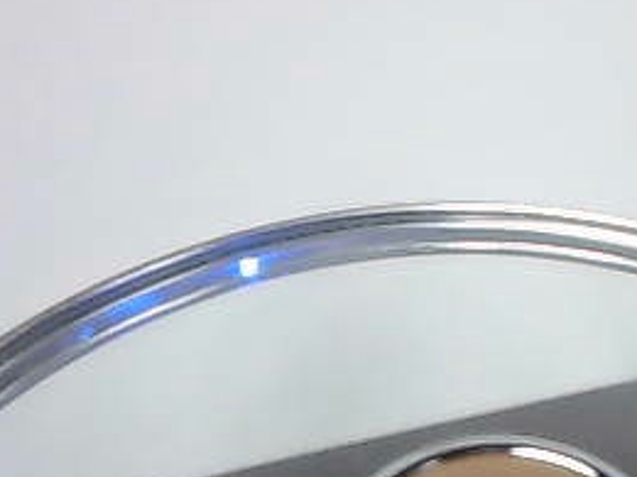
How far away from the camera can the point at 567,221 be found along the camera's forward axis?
0.236 meters

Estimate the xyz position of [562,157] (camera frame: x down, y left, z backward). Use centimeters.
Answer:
(-6.6, -19.4, -88.4)

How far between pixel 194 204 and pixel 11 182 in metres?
0.126

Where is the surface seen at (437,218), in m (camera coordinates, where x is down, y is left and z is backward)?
(-0.004, -0.025, -0.239)

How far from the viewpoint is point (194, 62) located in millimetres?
844

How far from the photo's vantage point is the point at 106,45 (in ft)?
2.734

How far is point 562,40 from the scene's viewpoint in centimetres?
85.9

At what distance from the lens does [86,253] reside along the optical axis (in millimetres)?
871

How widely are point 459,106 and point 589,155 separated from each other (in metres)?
0.113

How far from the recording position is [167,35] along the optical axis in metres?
0.835

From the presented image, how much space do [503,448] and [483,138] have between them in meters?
0.774

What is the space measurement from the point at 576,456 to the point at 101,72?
755 millimetres

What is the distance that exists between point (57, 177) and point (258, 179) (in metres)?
0.141

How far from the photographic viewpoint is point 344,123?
869mm

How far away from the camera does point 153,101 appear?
2.783ft

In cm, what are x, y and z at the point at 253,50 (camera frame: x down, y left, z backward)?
(-13.5, 4.5, -84.6)

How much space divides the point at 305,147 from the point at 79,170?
0.531 feet

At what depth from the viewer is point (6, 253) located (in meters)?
0.864
